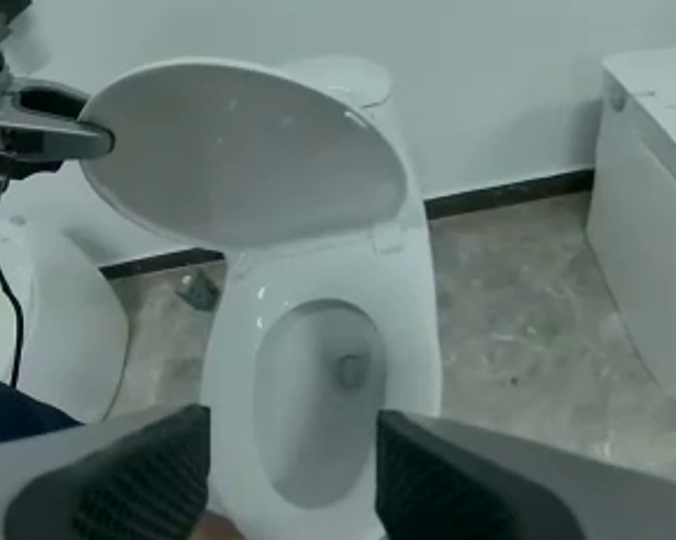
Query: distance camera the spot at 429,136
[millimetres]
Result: 878 millimetres from the camera.
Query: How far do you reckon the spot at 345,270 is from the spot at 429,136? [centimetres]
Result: About 52.2 centimetres apart.
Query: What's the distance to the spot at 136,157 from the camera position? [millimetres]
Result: The camera is 277 millimetres from the spot at 136,157.
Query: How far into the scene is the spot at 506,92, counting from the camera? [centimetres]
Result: I'd estimate 76.7 centimetres.
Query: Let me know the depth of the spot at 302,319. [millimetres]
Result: Maybe 612 millimetres.
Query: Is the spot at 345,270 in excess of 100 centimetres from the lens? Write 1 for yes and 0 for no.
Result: 0
